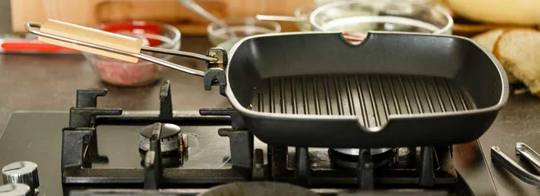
**Exceeds 8 cm in width: the glass bowl near (x=142, y=67)? (Y/N)**
Y

**What would a ruler say the black grill pan near (x=338, y=86) is, lengthwise?**
In real life, the black grill pan near (x=338, y=86) is about 54 cm long.

**What would the burner cap near (x=353, y=157) measure tip to tip?**
Judging from the image, the burner cap near (x=353, y=157) is about 6 cm long.

**I'm trying to figure out if the metal utensil near (x=282, y=18) or the black grill pan near (x=338, y=86) is closer to the camera. Which?**
Of the metal utensil near (x=282, y=18) and the black grill pan near (x=338, y=86), the one in front from the camera's view is the black grill pan.

**Distance from the burner cap near (x=353, y=157) to the black grill pan near (x=338, y=86)?**
As the crow flies, the black grill pan near (x=338, y=86) to the burner cap near (x=353, y=157) is 12 cm.

